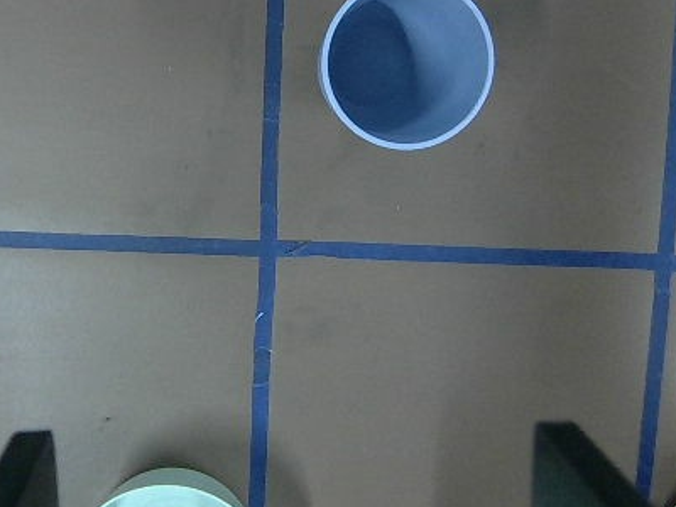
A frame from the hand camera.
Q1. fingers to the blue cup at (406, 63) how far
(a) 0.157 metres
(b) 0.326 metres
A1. b

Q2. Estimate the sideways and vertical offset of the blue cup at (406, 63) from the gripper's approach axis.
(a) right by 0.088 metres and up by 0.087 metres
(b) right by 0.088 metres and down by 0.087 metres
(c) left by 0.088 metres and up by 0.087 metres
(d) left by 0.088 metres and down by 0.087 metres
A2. a

